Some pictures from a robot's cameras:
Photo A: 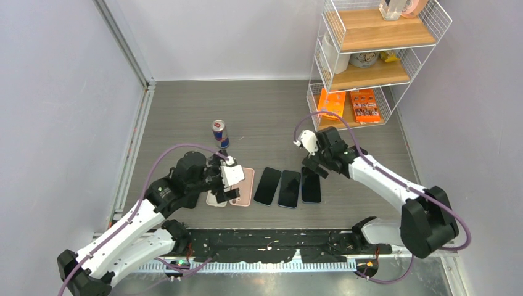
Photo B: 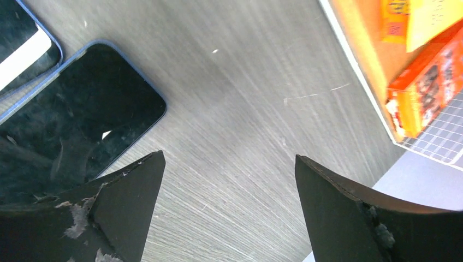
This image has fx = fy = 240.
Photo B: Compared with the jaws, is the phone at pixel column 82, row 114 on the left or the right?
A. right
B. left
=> B
